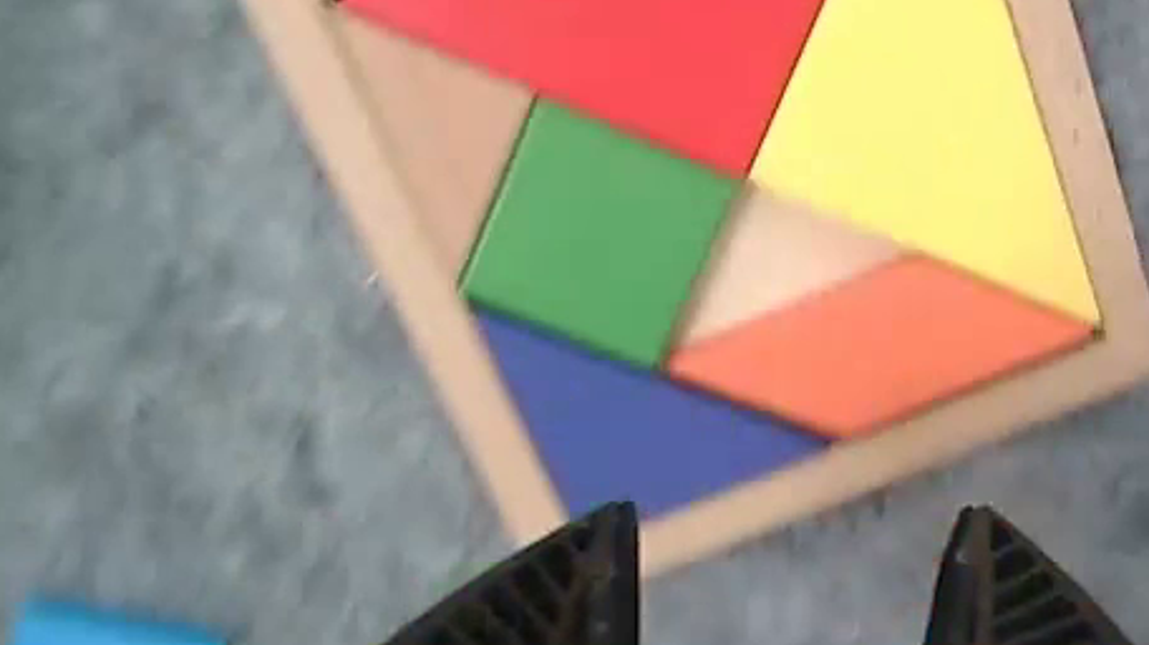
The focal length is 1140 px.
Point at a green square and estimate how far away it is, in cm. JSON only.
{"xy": [603, 238], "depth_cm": 20.0}
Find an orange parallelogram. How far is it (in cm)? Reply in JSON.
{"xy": [880, 343], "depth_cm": 21.1}
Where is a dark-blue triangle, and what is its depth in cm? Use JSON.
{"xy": [618, 422], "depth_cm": 20.6}
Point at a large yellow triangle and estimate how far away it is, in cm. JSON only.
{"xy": [931, 86], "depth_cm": 19.9}
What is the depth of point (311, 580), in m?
0.216
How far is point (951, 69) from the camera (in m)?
0.199
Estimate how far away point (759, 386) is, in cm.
21.0
